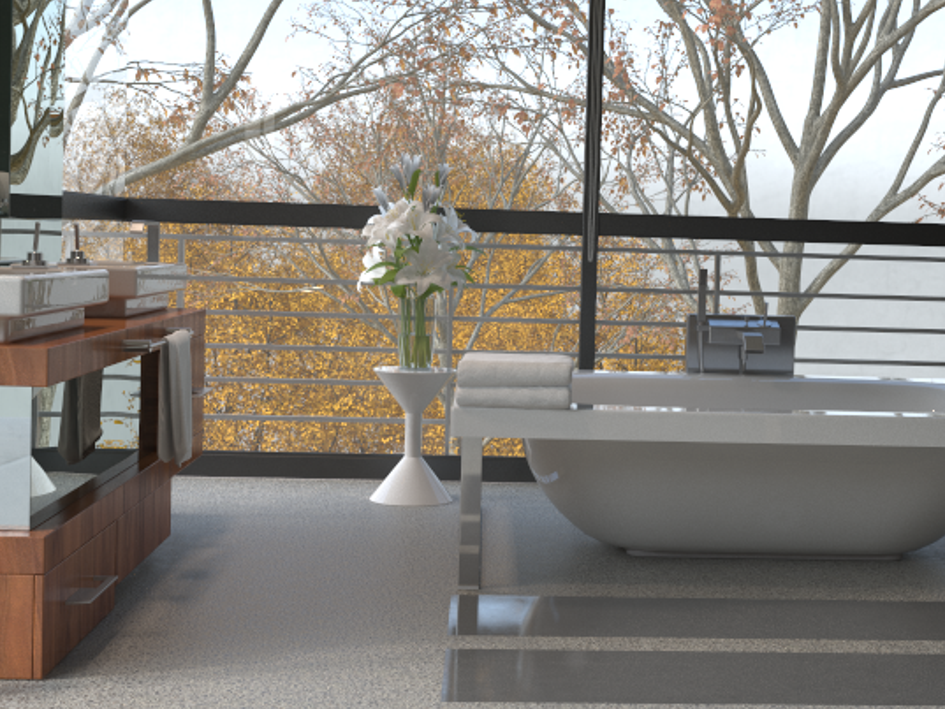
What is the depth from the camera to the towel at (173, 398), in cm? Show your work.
Edges: (182, 328), (179, 468)
Physical span across the line of sight ≈ 38.5 cm
Apparent span = sqrt((182 - 179)^2 + (468 - 328)^2) = 140 px
Focal length ≈ 1560 px
Depth = focal length * physical span / apparent span = 1560 * 38.5 / 140 = 429.0 cm
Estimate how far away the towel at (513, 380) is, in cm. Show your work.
Edges: (456, 378), (571, 381)
Physical span across the line of sight ≈ 32.5 cm
Apparent span = sqrt((571 - 456)^2 + (381 - 378)^2) = 115 px
Depth = focal length * physical span / apparent span = 1560 * 32.5 / 115 = 440.9 cm
